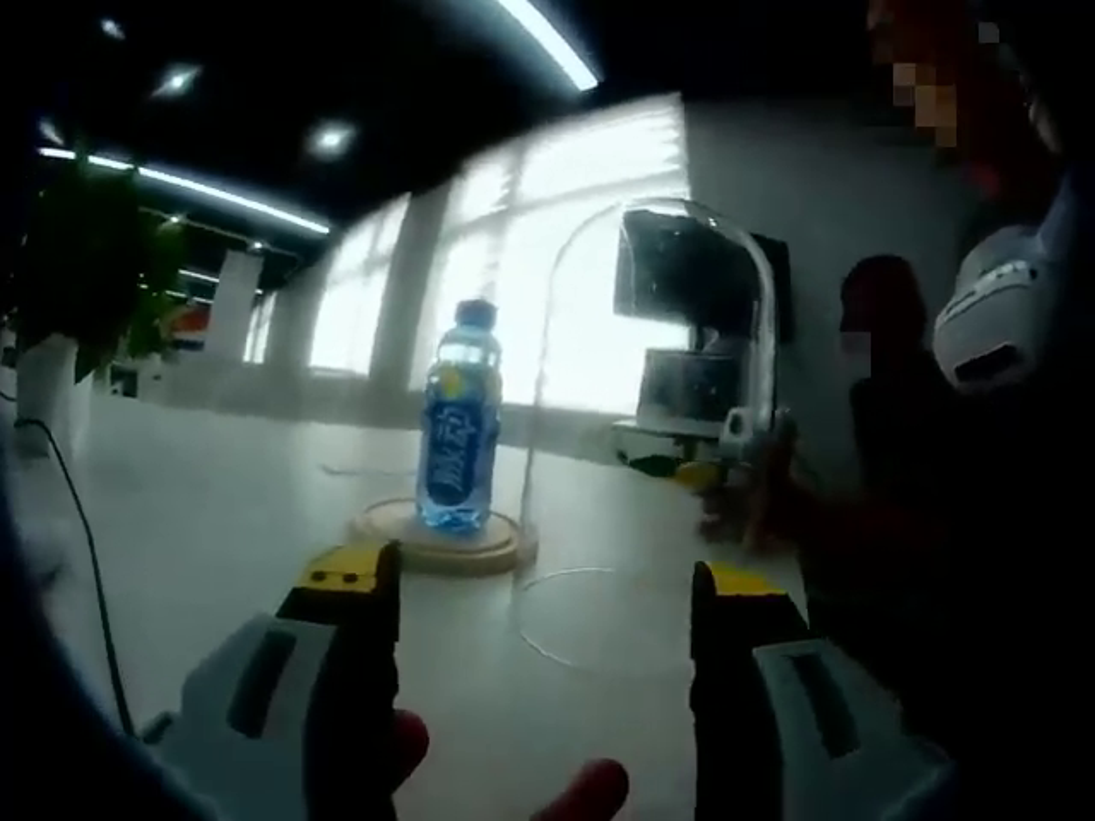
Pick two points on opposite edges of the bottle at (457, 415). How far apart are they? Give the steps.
True span ≈ 6.7 cm
Opposite edges: (423, 413), (498, 419)
Apparent span = √((498 − 423)² + (419 − 413)²) = 75 px
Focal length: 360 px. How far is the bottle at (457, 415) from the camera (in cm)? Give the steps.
Depth = focal length × true span ÷ apparent span = 360 × 6.7 ÷ 75 = 32.2 cm
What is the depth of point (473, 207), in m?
2.310
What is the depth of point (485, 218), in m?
2.201
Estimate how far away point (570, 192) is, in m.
1.815
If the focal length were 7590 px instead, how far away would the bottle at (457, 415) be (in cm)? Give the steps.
Depth = focal length × true span ÷ apparent span = 7590 × 6.7 ÷ 75 = 678.0 cm
